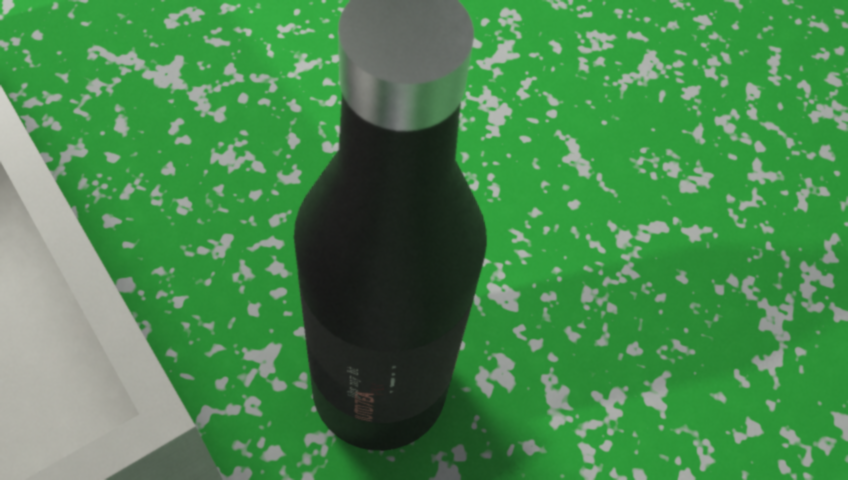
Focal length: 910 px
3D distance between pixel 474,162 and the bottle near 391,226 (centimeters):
22.6
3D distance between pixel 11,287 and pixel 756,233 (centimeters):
35.6
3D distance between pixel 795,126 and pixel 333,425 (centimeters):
29.5
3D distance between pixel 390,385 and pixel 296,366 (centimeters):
10.0
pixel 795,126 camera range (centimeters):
48.7
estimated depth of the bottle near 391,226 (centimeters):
24.2
